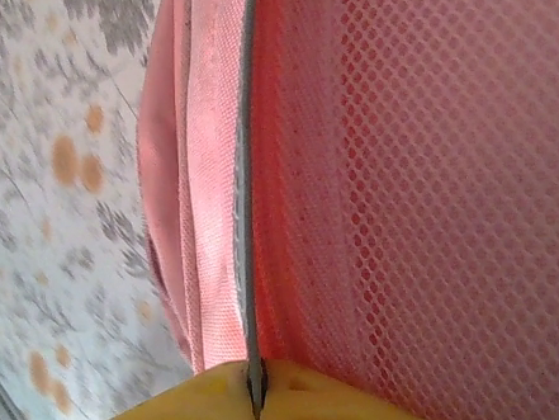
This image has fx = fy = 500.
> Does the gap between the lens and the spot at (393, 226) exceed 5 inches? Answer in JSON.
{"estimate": false}
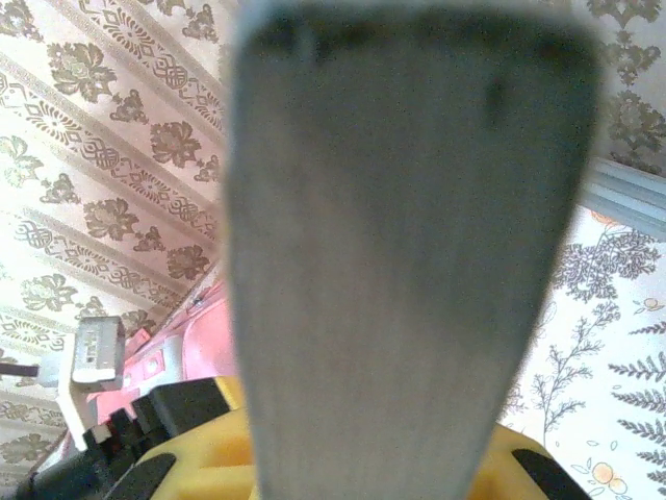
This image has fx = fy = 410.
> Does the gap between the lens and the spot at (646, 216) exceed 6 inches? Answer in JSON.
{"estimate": true}
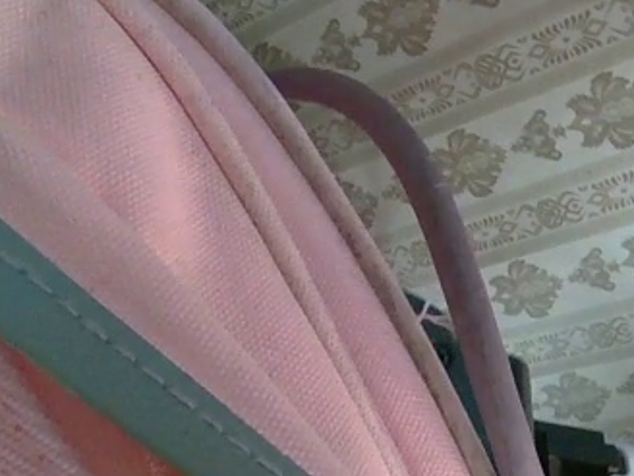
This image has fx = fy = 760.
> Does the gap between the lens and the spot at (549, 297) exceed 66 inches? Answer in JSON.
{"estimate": false}
